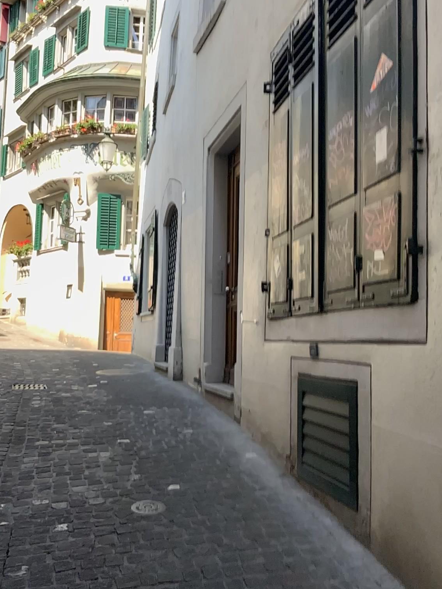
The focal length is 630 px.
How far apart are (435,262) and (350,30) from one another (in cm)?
157

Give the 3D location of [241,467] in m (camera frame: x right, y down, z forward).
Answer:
(0.14, 1.16, 4.23)

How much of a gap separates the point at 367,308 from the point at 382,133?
85 cm

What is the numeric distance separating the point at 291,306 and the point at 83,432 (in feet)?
6.64

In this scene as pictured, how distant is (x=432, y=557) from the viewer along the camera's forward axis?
2.43 m

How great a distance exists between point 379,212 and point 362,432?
1077 millimetres

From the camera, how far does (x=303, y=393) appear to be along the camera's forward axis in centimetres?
392

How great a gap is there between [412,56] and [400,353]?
128 cm

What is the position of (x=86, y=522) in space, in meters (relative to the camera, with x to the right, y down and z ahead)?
(-0.70, 1.19, 3.27)

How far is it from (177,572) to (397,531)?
97 cm

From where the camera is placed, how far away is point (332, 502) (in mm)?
3411

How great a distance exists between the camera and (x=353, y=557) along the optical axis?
2.88 m

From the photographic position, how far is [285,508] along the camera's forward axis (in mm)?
3484

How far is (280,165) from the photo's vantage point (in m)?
4.53

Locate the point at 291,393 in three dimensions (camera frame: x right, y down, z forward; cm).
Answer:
(46, 64, 407)

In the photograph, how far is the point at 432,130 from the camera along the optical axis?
2.48m

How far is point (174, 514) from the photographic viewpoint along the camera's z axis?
11.2 ft

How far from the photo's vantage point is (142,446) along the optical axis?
4.66 metres
